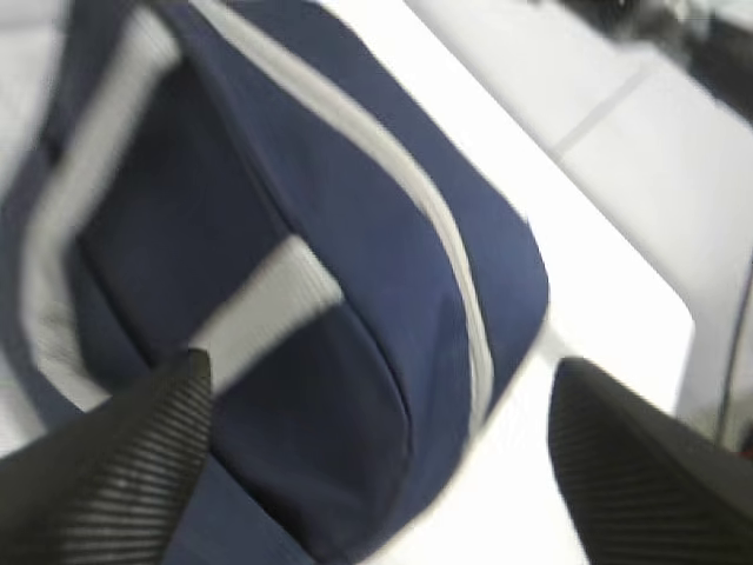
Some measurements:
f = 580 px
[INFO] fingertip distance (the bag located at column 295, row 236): 6.4 cm.
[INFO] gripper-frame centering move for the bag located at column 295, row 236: Left by 2.5 cm, up by 2.1 cm.
